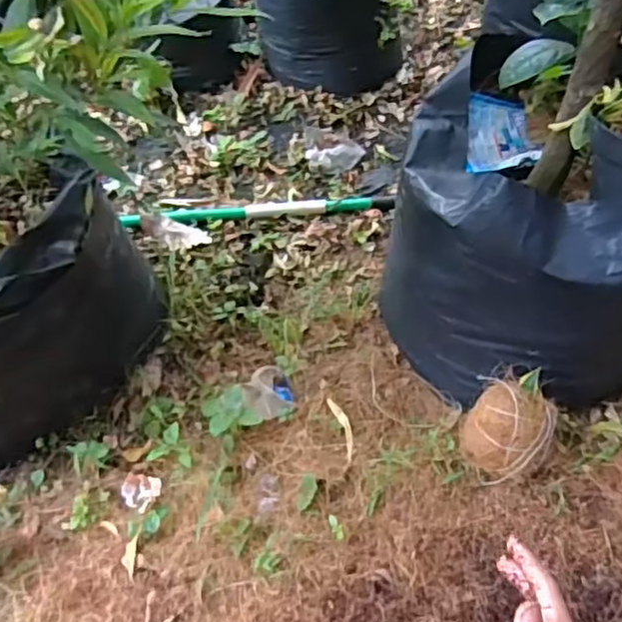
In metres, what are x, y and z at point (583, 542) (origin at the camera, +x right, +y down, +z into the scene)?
(0.281, 0.238, 0.657)

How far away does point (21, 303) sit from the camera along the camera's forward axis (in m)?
0.66

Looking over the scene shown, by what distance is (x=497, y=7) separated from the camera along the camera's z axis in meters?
1.19

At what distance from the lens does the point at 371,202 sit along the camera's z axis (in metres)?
1.06

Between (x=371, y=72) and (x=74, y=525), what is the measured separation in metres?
0.95

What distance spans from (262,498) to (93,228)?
1.172 ft

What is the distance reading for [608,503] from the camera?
0.68m

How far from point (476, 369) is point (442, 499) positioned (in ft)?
0.48

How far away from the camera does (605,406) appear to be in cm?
76.3

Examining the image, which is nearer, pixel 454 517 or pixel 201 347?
pixel 454 517

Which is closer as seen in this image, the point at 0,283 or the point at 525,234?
the point at 525,234

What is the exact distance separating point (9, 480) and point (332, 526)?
38.7 centimetres

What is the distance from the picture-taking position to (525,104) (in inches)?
30.42

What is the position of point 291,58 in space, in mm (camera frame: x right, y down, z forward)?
(-36, -477, 1245)

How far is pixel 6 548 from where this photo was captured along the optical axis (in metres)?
0.70

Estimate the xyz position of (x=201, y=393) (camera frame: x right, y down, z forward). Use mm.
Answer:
(-134, 102, 823)

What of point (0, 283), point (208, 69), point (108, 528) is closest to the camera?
point (0, 283)

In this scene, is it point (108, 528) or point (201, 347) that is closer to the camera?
point (108, 528)

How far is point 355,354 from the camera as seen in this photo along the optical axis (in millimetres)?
843

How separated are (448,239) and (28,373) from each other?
0.45 m

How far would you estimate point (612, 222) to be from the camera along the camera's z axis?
1.942ft

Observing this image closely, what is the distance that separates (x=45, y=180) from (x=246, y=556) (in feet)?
1.53

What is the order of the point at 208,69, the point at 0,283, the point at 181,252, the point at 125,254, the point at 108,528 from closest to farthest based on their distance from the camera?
1. the point at 0,283
2. the point at 108,528
3. the point at 125,254
4. the point at 181,252
5. the point at 208,69
